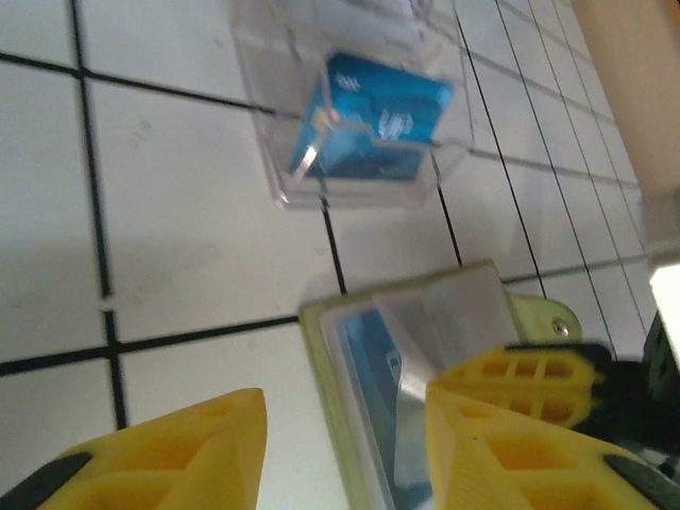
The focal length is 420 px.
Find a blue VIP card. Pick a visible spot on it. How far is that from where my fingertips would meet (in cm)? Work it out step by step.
Where the fingertips would meet: pixel (344, 410), depth ≈ 9.4 cm
Blue VIP card: pixel (400, 105), depth ≈ 19.8 cm
Forward = object depth - fingertip depth = 19.8 - 9.4 = 10.4 cm
Right of the fingertips ≈ 2.8 cm
Down from the fingertips ≈ -10.6 cm
Total distance = √(forward² + right² + down²) = √(10.4² + 2.8² + (-10.6)²) = 15.1 cm
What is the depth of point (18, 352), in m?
0.117
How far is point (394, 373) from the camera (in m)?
0.189
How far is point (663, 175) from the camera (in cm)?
61.3
